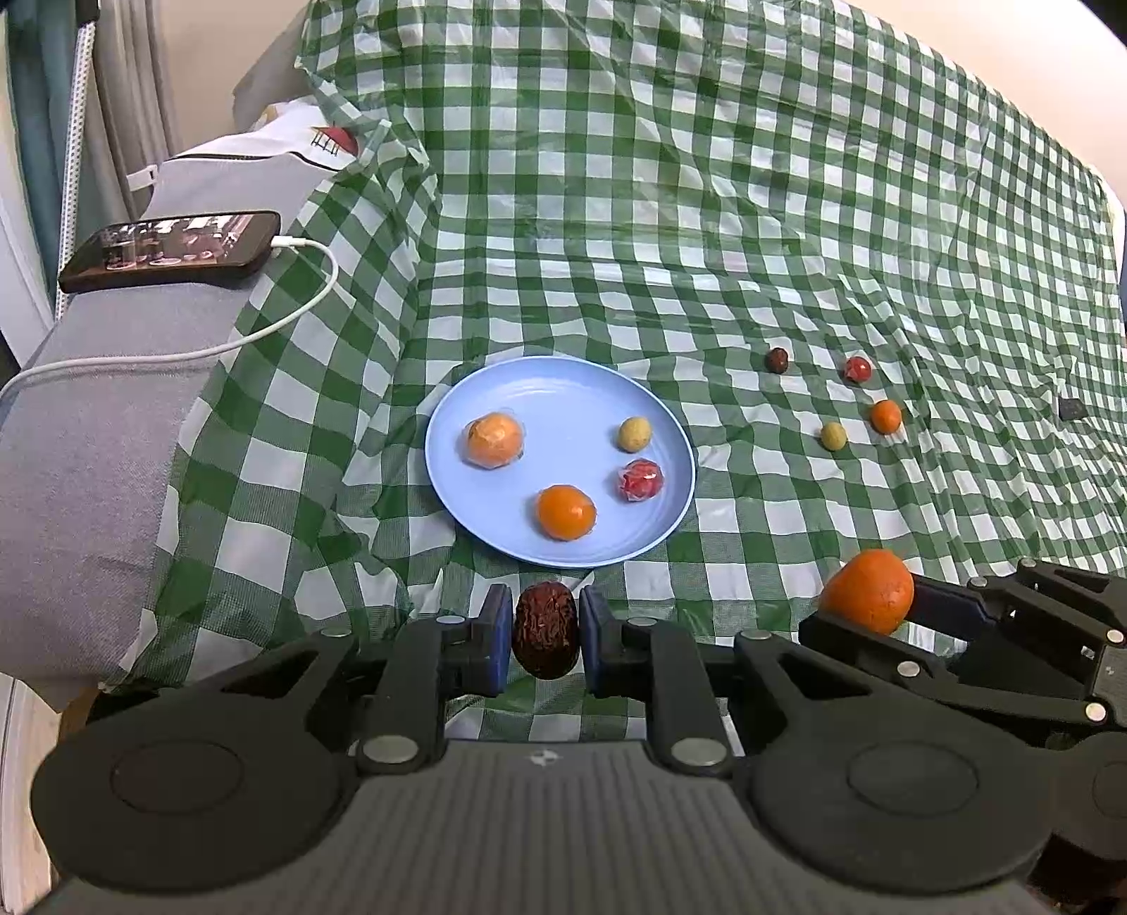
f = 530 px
Q: In a smallest-to-largest lineup, would putting the light-blue plate at [573, 405] before the orange fruit at [870, 589] be a mistake?
A: yes
Q: Facing the camera, which way do I nudge the dark phone so it gets nearer the orange fruit at [870, 589], my right or left?
A: left
Q: Suppose the dark phone stays put and the orange fruit at [870, 589] is blown toward it. Would the orange fruit at [870, 589] drift to the right in the photo?
A: no
Q: If a camera's view just spans the light-blue plate at [573, 405], would the orange fruit at [870, 589] at that same distance fit inside it too?
A: yes
